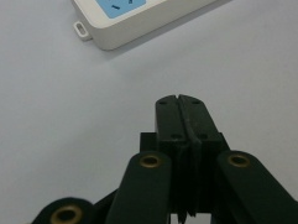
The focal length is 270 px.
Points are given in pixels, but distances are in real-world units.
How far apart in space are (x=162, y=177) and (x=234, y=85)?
16.2 centimetres

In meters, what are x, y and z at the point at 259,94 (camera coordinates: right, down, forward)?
(0.085, -0.014, 0.205)

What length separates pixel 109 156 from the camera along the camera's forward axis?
191mm

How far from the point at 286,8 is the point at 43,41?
22.9 cm

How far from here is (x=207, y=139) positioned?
0.264 ft

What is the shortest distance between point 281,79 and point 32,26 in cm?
22.8

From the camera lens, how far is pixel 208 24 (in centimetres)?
24.1

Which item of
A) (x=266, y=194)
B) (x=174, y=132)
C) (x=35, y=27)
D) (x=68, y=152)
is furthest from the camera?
(x=35, y=27)

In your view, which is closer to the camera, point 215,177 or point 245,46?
point 215,177

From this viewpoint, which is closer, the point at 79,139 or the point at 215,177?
the point at 215,177

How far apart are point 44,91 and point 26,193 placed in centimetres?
8.0

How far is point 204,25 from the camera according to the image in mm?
241

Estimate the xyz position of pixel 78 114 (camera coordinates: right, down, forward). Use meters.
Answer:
(-0.054, 0.002, 0.207)

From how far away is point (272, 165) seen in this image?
0.180m

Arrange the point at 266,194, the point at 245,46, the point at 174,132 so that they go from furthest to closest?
the point at 245,46, the point at 174,132, the point at 266,194

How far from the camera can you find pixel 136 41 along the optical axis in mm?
237

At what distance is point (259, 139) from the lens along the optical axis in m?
0.189

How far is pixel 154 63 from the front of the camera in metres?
0.225

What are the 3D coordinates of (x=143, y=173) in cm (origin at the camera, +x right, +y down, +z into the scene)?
(-0.2, 1.6, 6.9)

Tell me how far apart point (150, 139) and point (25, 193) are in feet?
0.427

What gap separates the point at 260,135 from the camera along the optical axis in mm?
190

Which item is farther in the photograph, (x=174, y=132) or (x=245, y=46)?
(x=245, y=46)

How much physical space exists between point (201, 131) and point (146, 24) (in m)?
0.163
